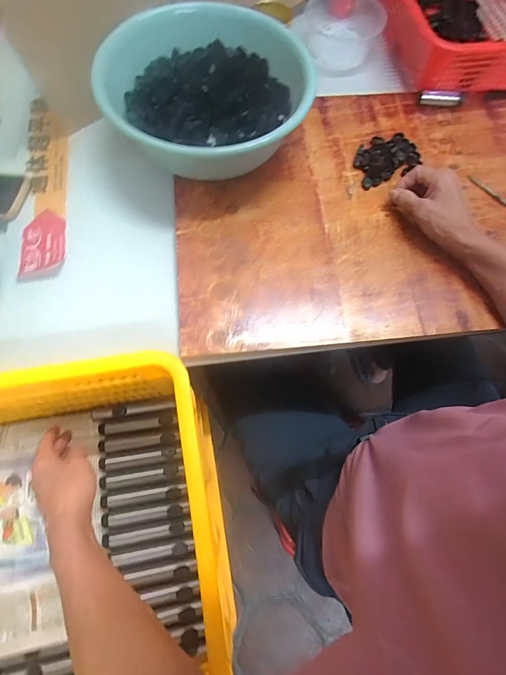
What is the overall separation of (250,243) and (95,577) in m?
0.43

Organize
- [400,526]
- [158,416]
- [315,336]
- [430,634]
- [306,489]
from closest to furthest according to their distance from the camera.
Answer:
[430,634], [400,526], [315,336], [306,489], [158,416]

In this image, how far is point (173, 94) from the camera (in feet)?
1.84

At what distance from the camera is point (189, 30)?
535 mm

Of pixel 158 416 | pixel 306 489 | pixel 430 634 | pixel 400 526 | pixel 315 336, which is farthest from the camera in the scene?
pixel 158 416

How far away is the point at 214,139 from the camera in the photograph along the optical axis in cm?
54.8

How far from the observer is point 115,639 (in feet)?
0.89

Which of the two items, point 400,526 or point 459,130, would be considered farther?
point 459,130

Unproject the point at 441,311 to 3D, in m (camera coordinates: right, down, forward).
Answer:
(0.260, -0.036, 0.478)

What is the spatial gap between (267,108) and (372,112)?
0.20 m

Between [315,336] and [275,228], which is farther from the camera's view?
[275,228]

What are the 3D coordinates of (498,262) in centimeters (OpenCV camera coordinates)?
(32.1, -9.8, 45.1)

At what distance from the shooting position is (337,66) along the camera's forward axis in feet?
2.13

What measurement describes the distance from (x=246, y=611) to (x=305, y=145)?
3.611ft

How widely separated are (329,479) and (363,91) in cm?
68.9

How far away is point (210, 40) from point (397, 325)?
53.1 centimetres

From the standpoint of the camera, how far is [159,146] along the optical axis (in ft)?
1.43

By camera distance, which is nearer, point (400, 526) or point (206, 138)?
point (400, 526)

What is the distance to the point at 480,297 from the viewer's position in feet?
1.58

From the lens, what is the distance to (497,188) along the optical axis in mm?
554

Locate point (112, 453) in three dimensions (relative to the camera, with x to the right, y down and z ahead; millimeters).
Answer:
(-219, 181, 539)

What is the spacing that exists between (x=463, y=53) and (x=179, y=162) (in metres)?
0.49

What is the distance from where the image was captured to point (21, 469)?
0.53 meters
